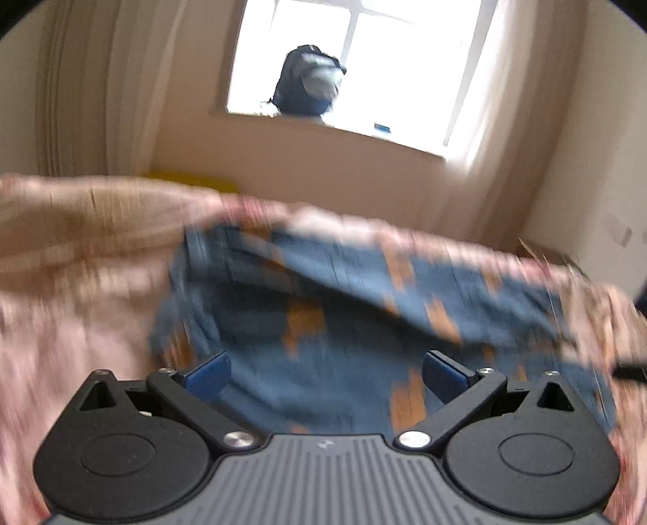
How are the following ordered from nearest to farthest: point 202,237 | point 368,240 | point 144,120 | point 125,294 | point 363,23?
1. point 125,294
2. point 202,237
3. point 368,240
4. point 144,120
5. point 363,23

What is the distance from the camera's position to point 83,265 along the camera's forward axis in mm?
319

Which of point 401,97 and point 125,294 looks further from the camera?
point 401,97

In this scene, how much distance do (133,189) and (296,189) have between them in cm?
138.1

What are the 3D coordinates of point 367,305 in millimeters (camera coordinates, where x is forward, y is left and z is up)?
(371, -50, -36)

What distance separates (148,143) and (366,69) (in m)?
1.699

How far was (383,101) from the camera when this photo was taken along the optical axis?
81.55 inches

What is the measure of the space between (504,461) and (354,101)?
2501 mm

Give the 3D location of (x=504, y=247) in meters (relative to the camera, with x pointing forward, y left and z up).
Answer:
(1.798, -1.222, 0.198)

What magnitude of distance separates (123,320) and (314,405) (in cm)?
24.0

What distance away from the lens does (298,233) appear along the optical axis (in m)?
0.464

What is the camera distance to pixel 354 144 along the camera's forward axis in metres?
1.585

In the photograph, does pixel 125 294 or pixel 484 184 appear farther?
pixel 484 184

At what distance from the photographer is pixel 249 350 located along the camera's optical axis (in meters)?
0.302

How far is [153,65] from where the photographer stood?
3.828ft

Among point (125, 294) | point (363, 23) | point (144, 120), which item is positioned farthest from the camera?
point (363, 23)

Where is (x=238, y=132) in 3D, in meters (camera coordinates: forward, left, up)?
(1.554, 0.516, 0.845)

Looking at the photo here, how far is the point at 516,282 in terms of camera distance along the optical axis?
0.511 meters

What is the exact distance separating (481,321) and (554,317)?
0.729 ft

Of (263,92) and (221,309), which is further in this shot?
(263,92)

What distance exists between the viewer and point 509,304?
44.8 centimetres

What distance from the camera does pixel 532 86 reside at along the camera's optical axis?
118.8 cm

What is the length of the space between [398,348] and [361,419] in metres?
0.109
